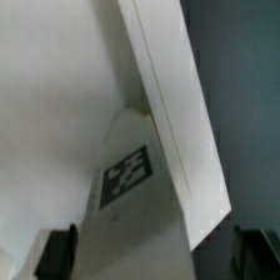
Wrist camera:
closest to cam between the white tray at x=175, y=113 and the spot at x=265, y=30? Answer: I'd say the white tray at x=175, y=113.
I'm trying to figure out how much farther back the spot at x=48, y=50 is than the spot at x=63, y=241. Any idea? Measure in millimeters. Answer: Estimated 47 mm.
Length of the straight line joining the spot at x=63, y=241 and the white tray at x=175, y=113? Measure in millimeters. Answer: About 66 mm, straight-line.
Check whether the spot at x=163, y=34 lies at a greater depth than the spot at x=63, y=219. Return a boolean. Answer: False
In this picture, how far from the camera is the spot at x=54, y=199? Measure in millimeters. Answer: Maybe 136 mm.
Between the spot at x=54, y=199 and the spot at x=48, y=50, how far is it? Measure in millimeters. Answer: Somewhere around 56 mm.
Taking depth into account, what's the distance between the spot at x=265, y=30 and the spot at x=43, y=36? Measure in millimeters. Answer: approx 146 mm
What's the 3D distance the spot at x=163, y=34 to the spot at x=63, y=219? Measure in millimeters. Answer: 98 mm
